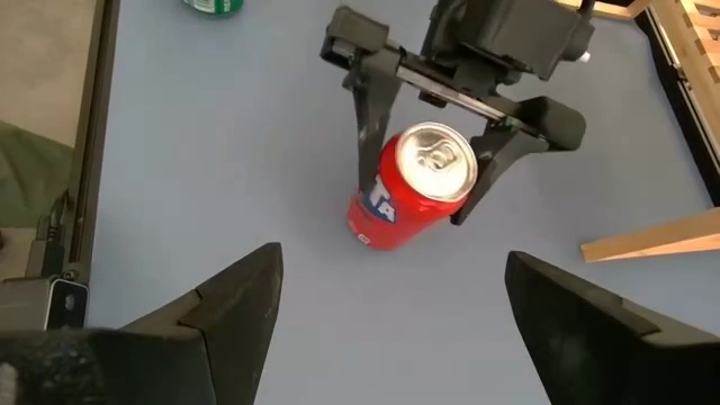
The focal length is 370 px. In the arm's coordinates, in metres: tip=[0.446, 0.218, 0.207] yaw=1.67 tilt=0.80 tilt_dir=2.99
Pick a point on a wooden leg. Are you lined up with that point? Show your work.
Wooden leg: at (686, 235)
Where the gripper would land if it went straight down: (312, 326)
Gap right in the picture ≈ 0.300 m
Gap up in the picture ≈ 0.073 m
Picture right, in the arm's axes = (cos(yaw), sin(yaw)) = (cos(1.67), sin(1.67)) = (-0.099, 0.995)
Picture up, in the arm's axes = (-sin(yaw), cos(yaw)) = (-0.995, -0.099)
Move = gap right × picture right + gap up × picture up = 0.300 × (-0.099, 0.995) + 0.073 × (-0.995, -0.099) = (-0.102, 0.291) m
New position = tip + move = (0.446, 0.218) + (-0.102, 0.291) = (0.344, 0.509) m
Length of the move = √((-0.102)² + 0.291²) = 0.308 m
Lined up (within 0.02 m)? 0.308 ≥ 0.02, so no
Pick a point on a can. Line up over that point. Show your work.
Can: at (425, 178)
Where the gripper would land if it went straight down: (312, 326)
Gap right in the picture ≈ 0.053 m
Gap up in the picture ≈ 0.082 m
Picture right, in the arm's axes = (cos(yaw), sin(yaw)) = (cos(1.67), sin(1.67)) = (-0.099, 0.995)
Picture up, in the arm's axes = (-sin(yaw), cos(yaw)) = (-0.995, -0.099)
Move = gap right × picture right + gap up × picture up = 0.053 × (-0.099, 0.995) + 0.082 × (-0.995, -0.099) = (-0.087, 0.045) m
New position = tip + move = (0.446, 0.218) + (-0.087, 0.045) = (0.359, 0.263) m
Length of the move = √((-0.087)² + 0.045²) = 0.098 m
Lined up already (within 0.02 m)? 0.098 ≥ 0.02, so no
